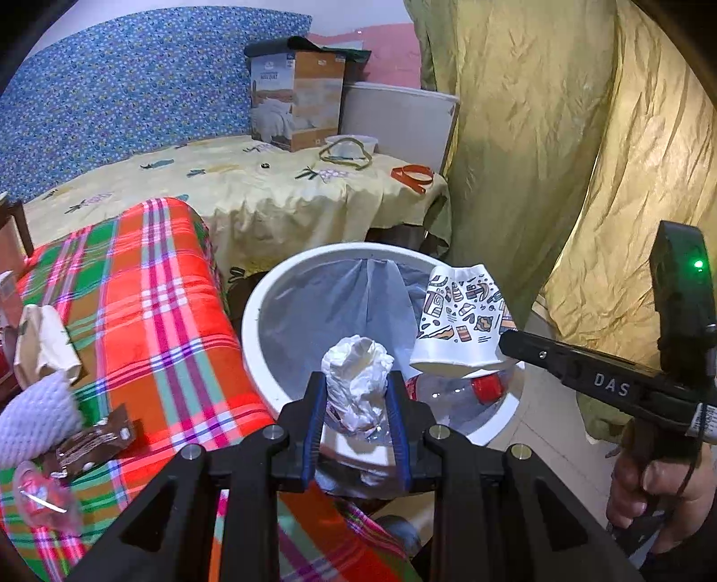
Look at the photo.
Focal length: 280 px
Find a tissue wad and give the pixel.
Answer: (356,387)
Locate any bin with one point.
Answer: (265,309)
